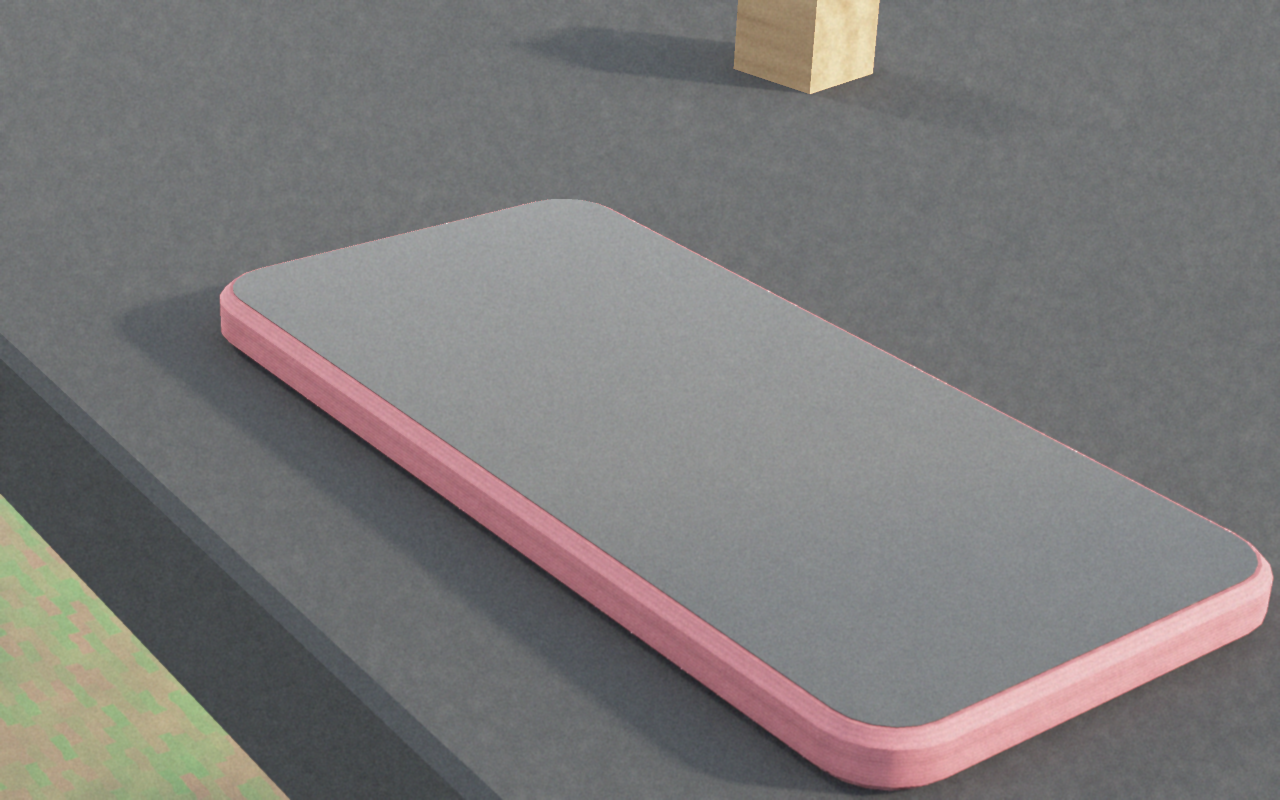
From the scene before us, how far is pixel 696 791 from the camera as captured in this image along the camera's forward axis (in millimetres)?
255

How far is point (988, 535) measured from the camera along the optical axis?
29.3cm

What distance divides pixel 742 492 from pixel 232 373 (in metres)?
0.087

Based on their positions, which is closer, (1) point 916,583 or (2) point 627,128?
(1) point 916,583

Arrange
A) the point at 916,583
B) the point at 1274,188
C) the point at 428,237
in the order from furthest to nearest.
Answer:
the point at 1274,188 → the point at 428,237 → the point at 916,583

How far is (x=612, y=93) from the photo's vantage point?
18.35 inches

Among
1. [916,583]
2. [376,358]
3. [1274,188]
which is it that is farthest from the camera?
[1274,188]

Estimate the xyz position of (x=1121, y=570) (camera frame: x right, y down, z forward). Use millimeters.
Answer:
(60, 21, 287)

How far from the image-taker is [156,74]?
464mm

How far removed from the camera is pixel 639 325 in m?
0.346

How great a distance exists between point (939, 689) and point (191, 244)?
177 mm

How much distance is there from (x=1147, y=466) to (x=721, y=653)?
91mm

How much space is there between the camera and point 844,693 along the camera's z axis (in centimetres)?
25.9

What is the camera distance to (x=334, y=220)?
399 mm

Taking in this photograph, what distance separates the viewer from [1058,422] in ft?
1.120

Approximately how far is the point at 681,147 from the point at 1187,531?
169 millimetres

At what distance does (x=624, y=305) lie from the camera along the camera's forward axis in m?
0.352

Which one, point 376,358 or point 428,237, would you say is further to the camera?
point 428,237

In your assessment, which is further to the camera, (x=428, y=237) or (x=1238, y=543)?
(x=428, y=237)

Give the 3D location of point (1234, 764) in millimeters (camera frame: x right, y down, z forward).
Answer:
(68, 42, 265)

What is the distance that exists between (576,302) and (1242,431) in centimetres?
10.2

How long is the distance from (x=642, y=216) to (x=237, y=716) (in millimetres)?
137

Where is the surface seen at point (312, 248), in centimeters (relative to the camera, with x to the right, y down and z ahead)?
(-5.5, -2.6, 38.8)
